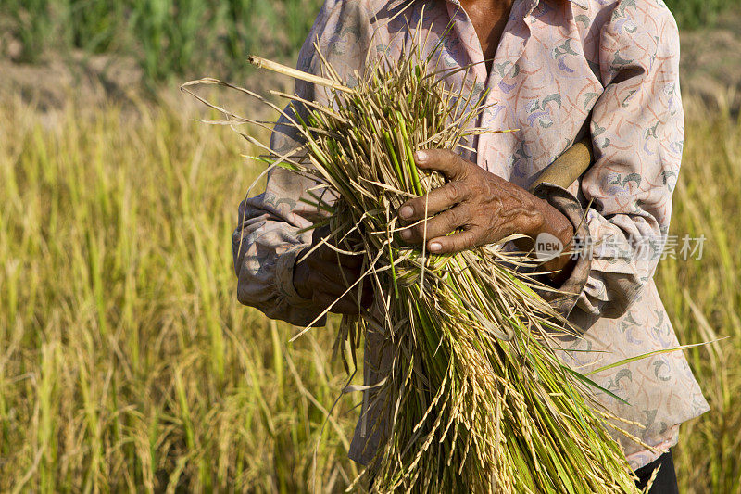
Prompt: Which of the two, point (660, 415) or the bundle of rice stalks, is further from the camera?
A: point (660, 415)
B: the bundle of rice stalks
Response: A

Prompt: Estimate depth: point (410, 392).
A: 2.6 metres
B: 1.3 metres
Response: B

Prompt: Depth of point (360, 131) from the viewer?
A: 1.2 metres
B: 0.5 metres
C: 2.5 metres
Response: A

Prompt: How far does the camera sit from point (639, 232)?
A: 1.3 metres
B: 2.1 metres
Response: A

